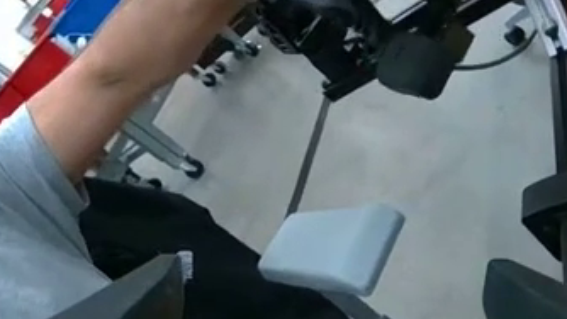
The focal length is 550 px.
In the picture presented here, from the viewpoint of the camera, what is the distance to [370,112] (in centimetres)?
243.6

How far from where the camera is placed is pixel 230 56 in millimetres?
4487

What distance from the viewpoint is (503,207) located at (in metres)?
1.547

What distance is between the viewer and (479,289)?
1431mm

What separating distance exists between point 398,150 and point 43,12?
3.739 metres

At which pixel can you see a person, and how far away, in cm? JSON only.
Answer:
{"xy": [75, 201], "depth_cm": 57.9}

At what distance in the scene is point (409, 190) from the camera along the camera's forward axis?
6.245 ft

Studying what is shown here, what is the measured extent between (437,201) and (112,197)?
1156 millimetres

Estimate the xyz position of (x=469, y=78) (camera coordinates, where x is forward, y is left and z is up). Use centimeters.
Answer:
(205.0, -68.7, 29.6)

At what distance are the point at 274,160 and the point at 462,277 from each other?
5.002 feet

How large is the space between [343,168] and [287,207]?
0.330 m

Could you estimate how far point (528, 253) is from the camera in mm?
1387

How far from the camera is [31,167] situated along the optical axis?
0.558 m

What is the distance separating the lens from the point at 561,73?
1.370ft

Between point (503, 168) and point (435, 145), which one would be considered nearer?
point (503, 168)

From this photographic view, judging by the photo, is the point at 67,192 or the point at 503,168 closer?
the point at 67,192

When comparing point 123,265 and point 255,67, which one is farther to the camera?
point 255,67

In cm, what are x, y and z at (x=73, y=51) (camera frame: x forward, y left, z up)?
(316.7, 119.2, 61.1)
